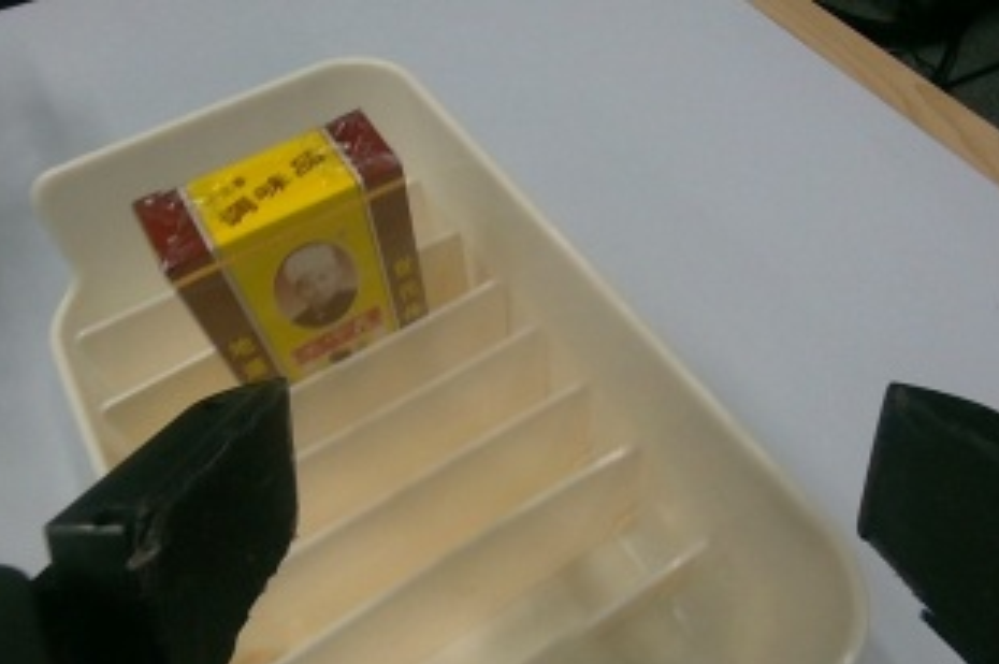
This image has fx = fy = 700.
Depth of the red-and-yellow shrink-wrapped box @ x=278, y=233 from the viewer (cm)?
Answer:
15.8 centimetres
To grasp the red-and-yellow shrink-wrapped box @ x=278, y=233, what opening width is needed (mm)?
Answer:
56 millimetres
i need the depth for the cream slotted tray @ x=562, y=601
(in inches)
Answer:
9.2 inches
